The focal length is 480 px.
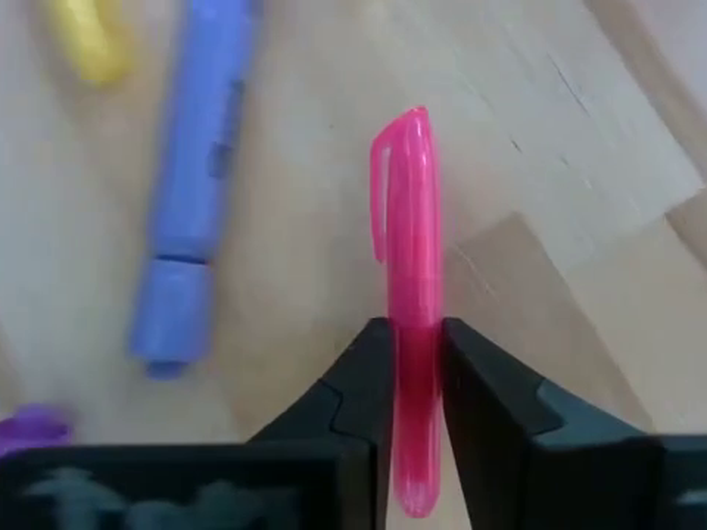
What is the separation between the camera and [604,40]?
0.12 m

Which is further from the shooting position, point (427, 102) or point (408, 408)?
point (427, 102)

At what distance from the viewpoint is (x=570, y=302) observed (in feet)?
0.41

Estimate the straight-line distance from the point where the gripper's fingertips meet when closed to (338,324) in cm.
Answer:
2.9

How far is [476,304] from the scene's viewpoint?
0.13m

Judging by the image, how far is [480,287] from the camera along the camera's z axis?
12.6 cm

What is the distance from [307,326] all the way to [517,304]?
0.186 feet

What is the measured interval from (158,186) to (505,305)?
0.306 feet

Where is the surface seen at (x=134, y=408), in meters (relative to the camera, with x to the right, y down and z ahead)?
(-0.060, 0.039, 0.134)

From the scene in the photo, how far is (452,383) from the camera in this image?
91mm

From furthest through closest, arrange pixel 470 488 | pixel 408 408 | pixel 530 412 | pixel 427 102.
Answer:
pixel 427 102, pixel 408 408, pixel 470 488, pixel 530 412

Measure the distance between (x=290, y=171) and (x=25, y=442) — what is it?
9.4 centimetres

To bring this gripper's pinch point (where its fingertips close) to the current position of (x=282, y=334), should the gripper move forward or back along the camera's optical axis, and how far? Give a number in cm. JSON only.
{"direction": "forward", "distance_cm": 2.2}

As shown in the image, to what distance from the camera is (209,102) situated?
11.7 centimetres

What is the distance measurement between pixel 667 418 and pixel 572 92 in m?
0.09

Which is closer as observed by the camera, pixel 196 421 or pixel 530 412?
pixel 530 412

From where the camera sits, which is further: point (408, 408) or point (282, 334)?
point (282, 334)

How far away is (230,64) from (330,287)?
0.06 meters

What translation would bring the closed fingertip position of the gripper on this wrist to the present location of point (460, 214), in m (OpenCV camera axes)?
(0.012, -0.031, 0.019)

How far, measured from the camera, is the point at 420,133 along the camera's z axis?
4.41 inches

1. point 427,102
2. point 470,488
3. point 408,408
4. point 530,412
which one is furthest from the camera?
point 427,102

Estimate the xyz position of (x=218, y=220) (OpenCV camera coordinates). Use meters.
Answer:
(-0.033, -0.011, 0.122)

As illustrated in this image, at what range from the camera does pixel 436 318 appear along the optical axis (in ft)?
0.36

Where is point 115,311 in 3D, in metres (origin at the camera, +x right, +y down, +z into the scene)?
(-0.066, 0.013, 0.136)

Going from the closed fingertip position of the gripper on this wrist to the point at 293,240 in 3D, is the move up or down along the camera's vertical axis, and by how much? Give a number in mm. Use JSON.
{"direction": "up", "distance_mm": 24}

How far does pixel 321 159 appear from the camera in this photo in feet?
0.43
